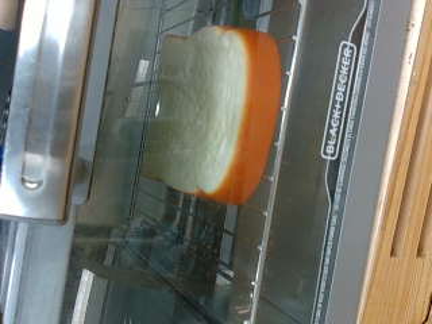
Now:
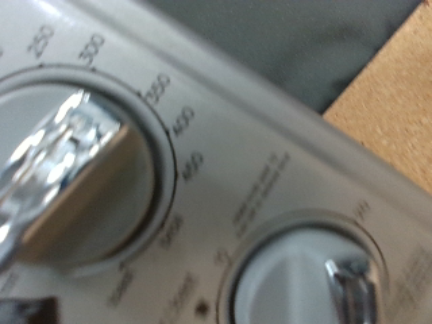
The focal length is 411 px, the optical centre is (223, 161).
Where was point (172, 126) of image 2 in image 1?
out of view
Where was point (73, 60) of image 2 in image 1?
out of view
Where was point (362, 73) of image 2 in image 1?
out of view
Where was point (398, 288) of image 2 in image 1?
out of view
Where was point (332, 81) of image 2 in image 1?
out of view
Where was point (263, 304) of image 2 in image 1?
out of view
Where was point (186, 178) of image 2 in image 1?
out of view
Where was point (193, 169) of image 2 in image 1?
out of view
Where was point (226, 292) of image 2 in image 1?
out of view
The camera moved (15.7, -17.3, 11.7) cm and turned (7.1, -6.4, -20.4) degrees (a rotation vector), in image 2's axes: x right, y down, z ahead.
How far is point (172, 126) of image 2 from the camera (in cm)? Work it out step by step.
Same point in image 1: out of view, so can't triangulate
Depth ≈ 8.4 cm
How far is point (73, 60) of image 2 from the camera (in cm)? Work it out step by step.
Same point in image 1: out of view, so can't triangulate
Depth ≈ 8.0 cm
